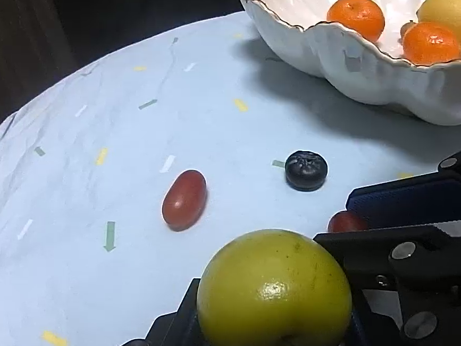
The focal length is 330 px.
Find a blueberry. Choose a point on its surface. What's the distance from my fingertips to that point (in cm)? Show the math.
Where the fingertips would meet: pixel (273, 289), depth ≈ 13.1 cm
Blueberry: pixel (305, 169), depth ≈ 15.6 cm
Ahead = object depth - fingertip depth = 15.6 - 13.1 = 2.5 cm
Right of the fingertips ≈ 1.5 cm
Down from the fingertips ≈ -5.1 cm
Distance = sqrt(ahead^2 + right^2 + down^2) = sqrt(2.5^2 + 1.5^2 + (-5.1)^2) = 5.9 cm
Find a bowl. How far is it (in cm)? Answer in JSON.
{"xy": [287, 3], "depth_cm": 24.6}
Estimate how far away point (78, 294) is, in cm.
12.7
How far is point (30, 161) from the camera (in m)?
0.186
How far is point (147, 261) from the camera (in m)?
0.138
